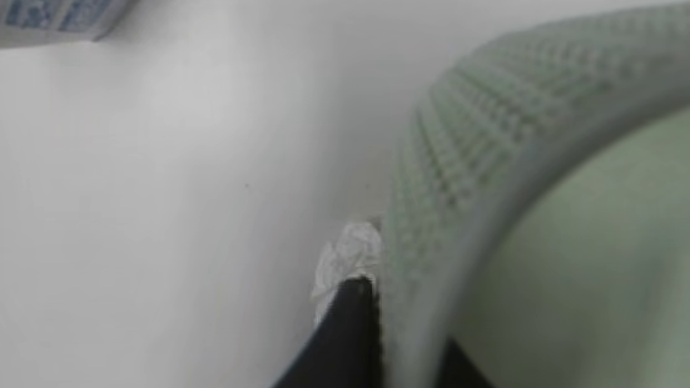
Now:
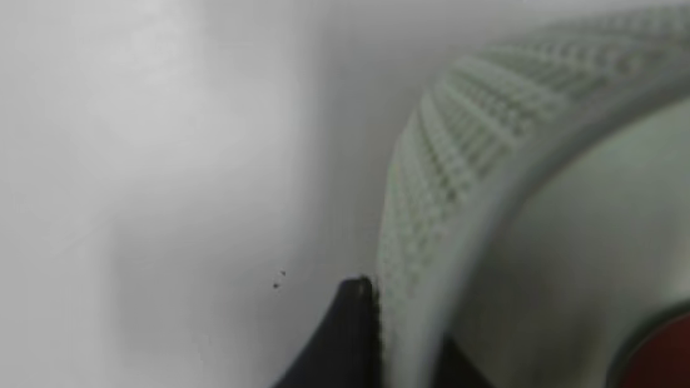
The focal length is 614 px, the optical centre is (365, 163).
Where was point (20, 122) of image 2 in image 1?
out of view
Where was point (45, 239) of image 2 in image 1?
out of view
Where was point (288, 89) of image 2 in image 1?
out of view
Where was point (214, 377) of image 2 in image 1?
out of view
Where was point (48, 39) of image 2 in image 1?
out of view
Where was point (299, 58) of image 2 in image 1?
out of view
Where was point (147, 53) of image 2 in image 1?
out of view
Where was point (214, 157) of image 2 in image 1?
out of view
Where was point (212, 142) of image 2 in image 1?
out of view
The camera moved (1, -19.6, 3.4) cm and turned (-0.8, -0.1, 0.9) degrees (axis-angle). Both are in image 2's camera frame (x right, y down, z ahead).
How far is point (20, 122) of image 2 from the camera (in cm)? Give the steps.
Same point in image 1: out of view, so can't triangulate
Estimated depth: about 14.5 cm
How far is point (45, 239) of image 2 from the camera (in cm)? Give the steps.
Same point in image 1: out of view, so can't triangulate
Estimated depth: about 15.2 cm
